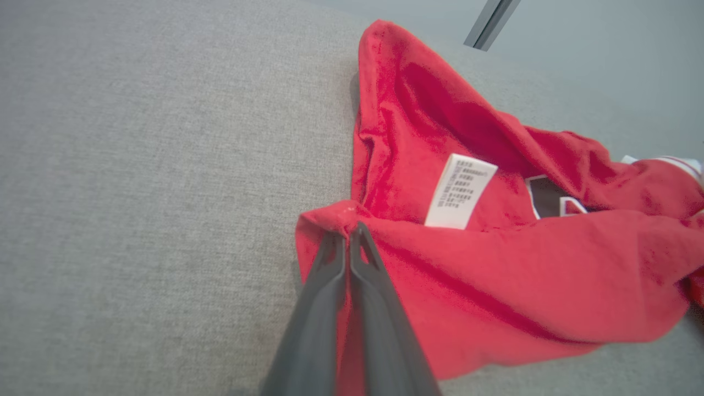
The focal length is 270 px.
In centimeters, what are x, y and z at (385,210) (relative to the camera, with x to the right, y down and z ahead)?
(1.8, 0.0, 14.7)

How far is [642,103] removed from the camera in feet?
2.492

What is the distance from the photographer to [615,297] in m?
0.137

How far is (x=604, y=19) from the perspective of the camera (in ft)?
1.896

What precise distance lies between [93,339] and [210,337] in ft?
0.139

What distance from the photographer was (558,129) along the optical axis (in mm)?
255

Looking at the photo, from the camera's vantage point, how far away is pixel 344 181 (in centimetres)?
15.6

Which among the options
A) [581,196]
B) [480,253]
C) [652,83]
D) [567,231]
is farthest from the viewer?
[652,83]

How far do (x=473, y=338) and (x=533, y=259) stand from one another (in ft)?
0.174

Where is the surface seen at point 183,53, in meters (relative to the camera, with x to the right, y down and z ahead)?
(-0.120, -0.112, 0.185)

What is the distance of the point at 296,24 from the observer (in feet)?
0.821

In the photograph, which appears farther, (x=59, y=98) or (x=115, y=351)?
(x=59, y=98)

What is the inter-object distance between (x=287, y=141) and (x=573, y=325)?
0.180m

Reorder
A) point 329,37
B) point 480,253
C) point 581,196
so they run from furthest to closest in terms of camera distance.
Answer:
point 329,37
point 581,196
point 480,253

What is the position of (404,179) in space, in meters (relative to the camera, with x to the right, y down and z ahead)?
(0.029, -0.018, 0.154)

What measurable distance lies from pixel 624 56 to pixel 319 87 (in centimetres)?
90.0

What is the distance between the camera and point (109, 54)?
0.557 feet

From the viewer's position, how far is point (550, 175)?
17.1cm

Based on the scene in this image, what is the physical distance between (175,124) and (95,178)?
48 mm

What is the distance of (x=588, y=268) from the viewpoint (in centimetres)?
14.1

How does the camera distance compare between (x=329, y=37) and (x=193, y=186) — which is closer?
(x=193, y=186)

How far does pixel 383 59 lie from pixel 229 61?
4.36 inches
